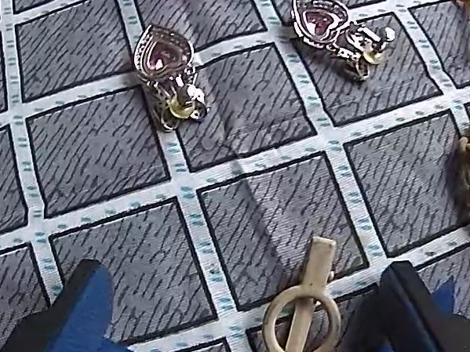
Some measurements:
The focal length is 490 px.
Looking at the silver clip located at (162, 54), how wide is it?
16 millimetres
